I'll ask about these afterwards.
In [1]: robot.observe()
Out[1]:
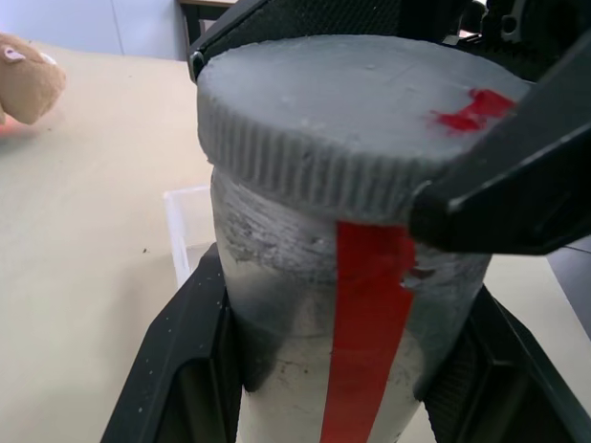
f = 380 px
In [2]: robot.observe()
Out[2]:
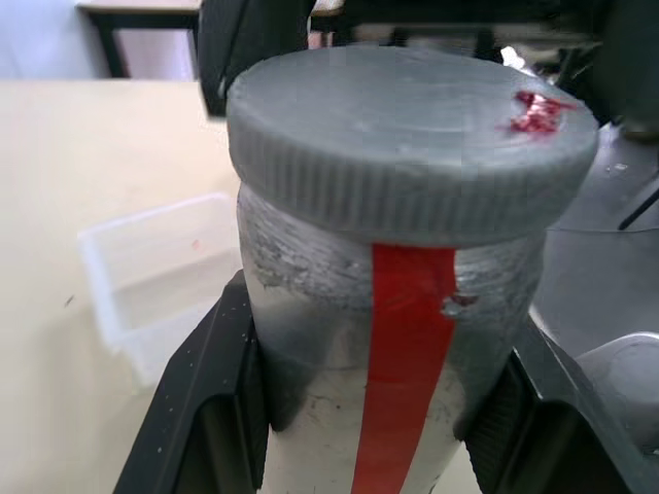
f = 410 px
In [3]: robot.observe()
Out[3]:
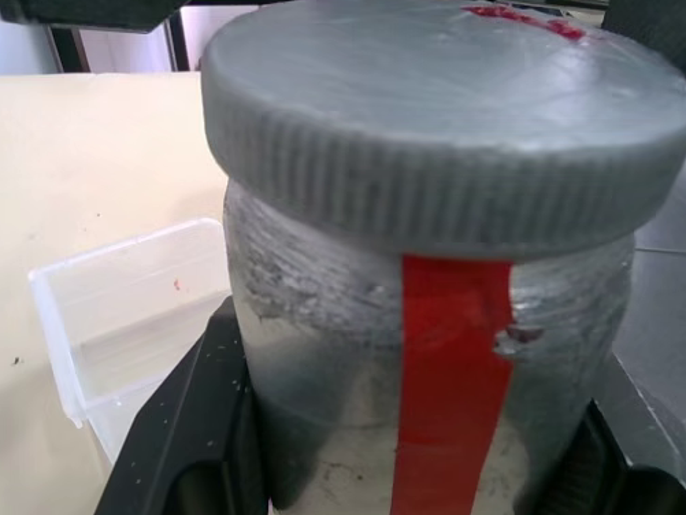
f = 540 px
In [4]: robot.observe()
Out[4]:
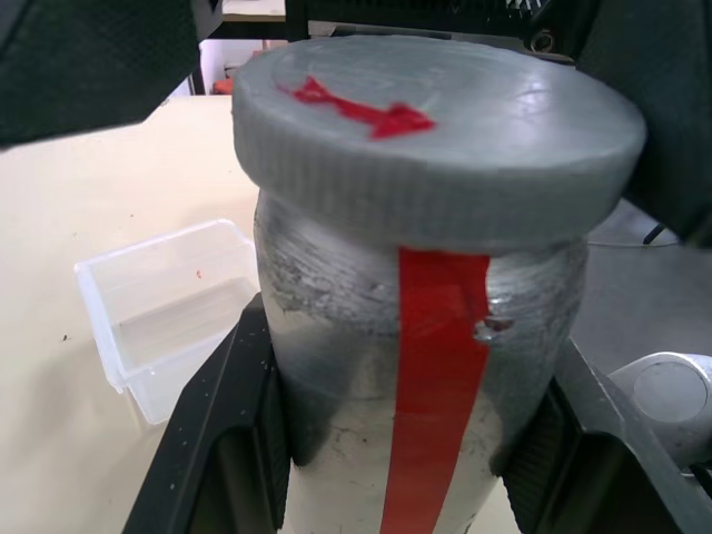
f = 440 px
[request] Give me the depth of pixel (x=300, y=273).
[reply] 5.6 cm.
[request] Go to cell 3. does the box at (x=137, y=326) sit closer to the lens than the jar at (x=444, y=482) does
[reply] No.
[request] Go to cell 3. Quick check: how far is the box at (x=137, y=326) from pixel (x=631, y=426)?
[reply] 26.7 cm.
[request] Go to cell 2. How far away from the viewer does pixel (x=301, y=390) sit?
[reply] 6.3 cm.
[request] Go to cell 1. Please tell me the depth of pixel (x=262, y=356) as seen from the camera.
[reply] 6.4 cm.
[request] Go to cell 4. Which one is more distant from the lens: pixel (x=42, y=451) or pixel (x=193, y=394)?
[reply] Pixel (x=42, y=451).
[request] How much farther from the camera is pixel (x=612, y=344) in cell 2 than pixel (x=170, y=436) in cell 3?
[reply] 33.0 cm.
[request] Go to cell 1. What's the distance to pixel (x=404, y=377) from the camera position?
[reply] 6.2 cm.
